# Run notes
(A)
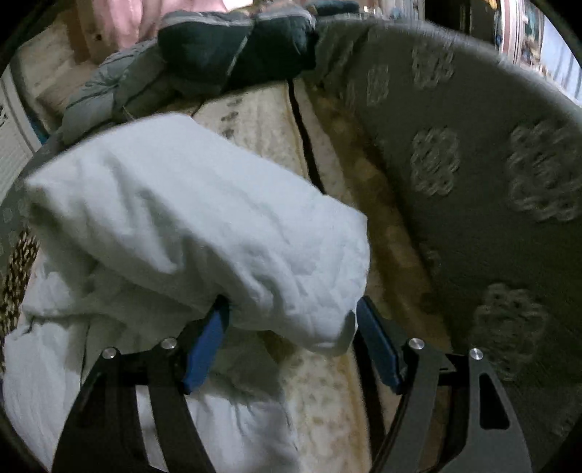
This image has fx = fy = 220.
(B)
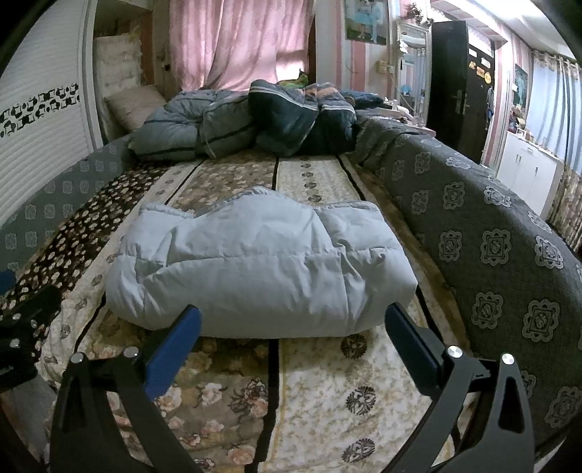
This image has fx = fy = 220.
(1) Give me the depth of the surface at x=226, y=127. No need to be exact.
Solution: ~1.07m
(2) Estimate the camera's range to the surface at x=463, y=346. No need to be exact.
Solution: ~0.29m
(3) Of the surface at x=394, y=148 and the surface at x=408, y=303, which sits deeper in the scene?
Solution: The surface at x=394, y=148
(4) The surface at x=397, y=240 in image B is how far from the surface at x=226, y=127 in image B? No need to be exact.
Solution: ~1.08m
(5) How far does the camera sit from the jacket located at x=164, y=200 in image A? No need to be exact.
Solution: ~0.09m
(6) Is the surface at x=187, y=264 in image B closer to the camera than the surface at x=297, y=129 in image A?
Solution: Yes
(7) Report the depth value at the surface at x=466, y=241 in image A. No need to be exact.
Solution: ~0.15m
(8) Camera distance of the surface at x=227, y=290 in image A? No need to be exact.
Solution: ~0.11m
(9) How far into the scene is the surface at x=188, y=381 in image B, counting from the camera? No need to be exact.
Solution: ~0.28m
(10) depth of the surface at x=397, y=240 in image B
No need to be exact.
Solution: ~0.37m
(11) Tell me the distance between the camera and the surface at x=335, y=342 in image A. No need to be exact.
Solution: ~0.12m
